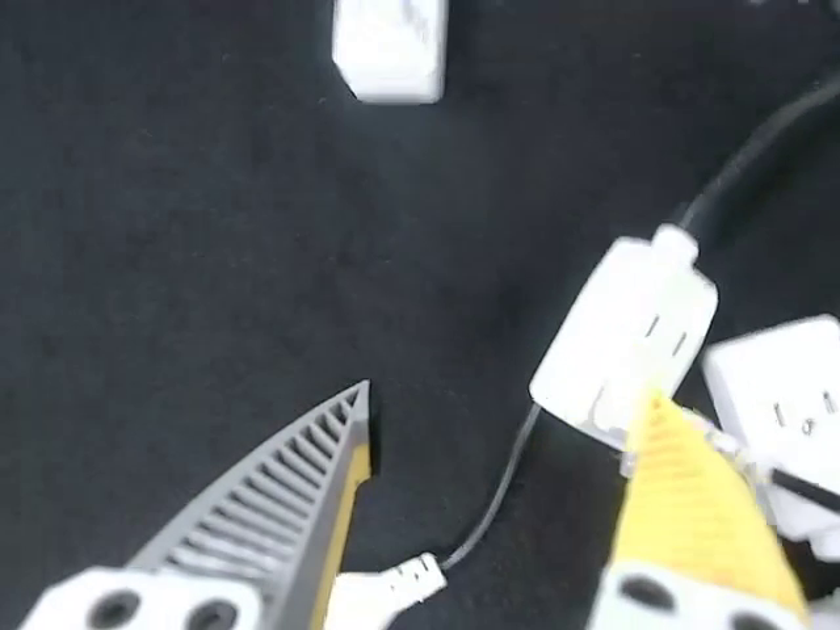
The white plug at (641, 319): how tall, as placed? In this pose, the height of the white plug at (641, 319) is 2.4 cm.
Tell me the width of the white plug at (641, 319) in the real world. In reality, the white plug at (641, 319) is 3.4 cm wide.
